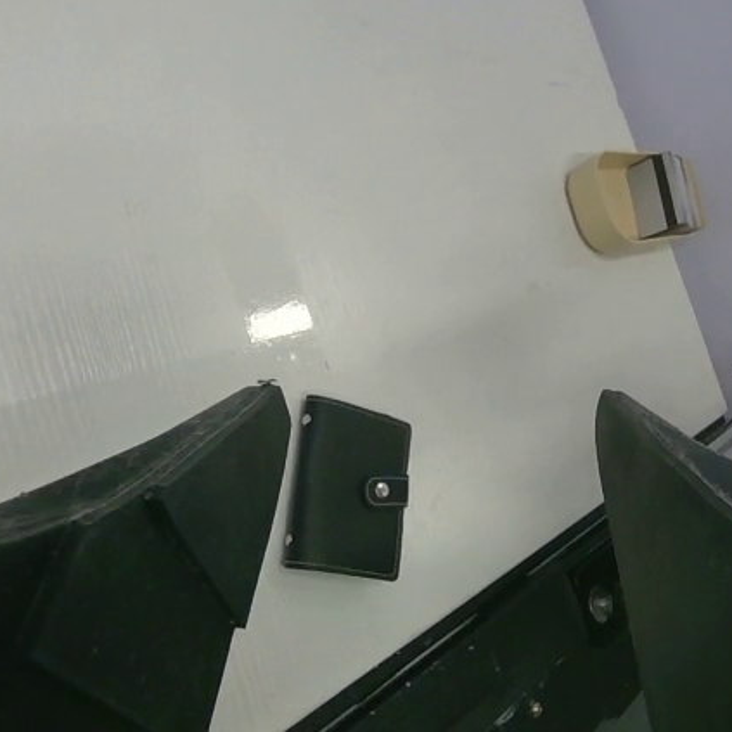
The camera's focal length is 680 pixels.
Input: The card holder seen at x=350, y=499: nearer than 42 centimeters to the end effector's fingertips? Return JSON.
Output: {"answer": true}
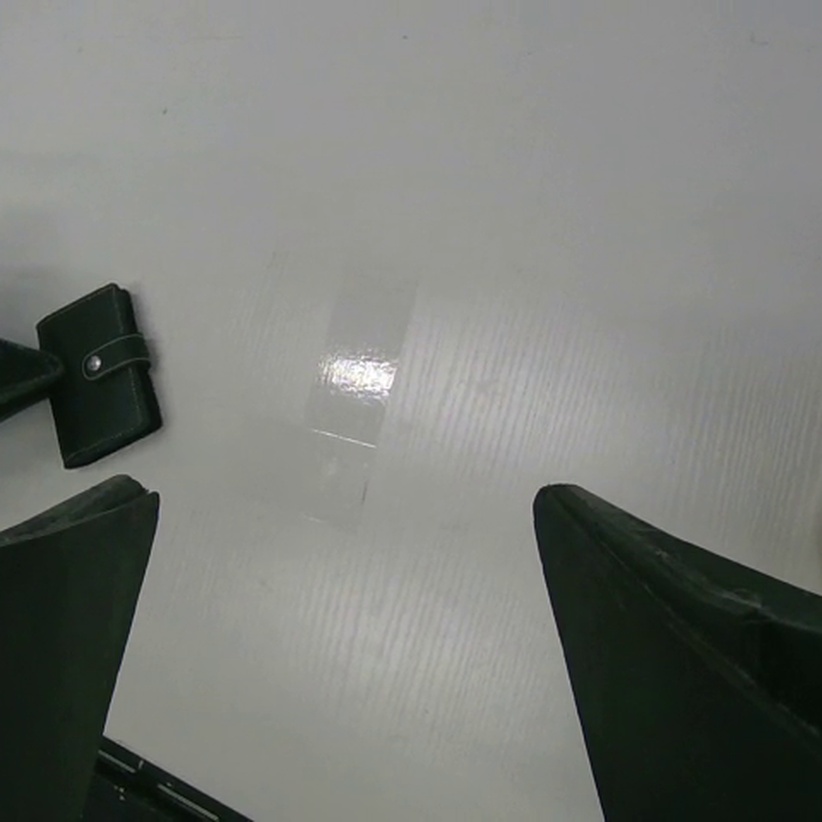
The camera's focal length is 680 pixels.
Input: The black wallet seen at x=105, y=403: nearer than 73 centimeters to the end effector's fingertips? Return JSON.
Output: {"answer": true}
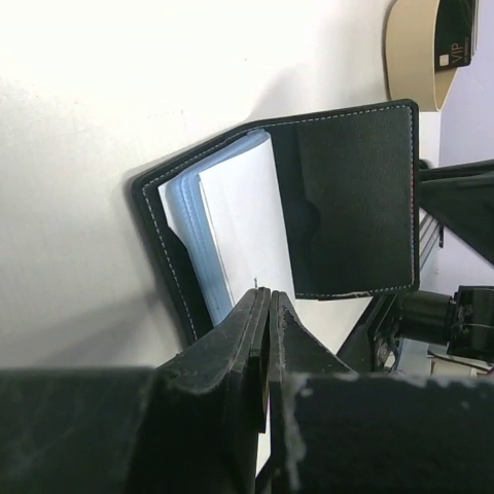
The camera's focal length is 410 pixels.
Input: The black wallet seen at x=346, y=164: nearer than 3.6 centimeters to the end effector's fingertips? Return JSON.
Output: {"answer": false}
